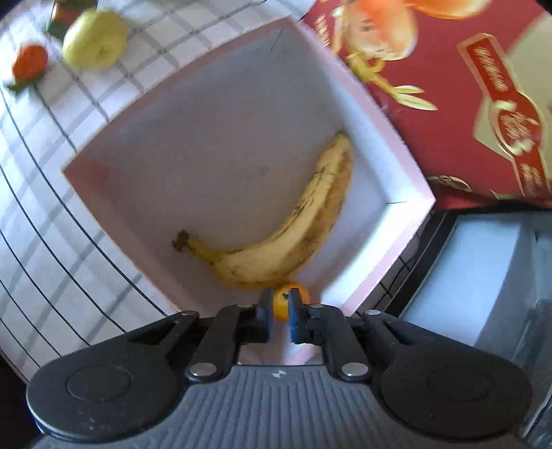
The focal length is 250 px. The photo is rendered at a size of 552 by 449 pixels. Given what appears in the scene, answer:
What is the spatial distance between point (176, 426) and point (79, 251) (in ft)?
0.655

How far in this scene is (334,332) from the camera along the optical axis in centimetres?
7.5

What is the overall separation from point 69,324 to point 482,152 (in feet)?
1.227

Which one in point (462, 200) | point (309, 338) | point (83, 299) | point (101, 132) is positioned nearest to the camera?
point (309, 338)

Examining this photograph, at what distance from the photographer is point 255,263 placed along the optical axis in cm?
18.6

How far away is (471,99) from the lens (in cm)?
12.2

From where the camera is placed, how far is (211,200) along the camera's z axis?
0.195 m

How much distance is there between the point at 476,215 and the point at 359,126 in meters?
0.172

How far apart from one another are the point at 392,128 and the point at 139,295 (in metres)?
0.246

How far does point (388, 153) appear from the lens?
0.199 m

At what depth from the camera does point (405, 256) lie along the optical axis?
0.261m

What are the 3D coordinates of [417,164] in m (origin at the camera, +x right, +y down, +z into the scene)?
(0.126, -0.061, 0.206)

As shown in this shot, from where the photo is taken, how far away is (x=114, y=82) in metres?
0.170

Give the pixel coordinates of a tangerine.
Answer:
(282, 309)

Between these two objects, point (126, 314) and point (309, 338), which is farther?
point (126, 314)

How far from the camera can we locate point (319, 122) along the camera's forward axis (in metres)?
0.222

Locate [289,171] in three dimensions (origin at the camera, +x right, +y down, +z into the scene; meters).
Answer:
(0.008, -0.052, 0.218)

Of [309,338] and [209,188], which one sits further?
[209,188]
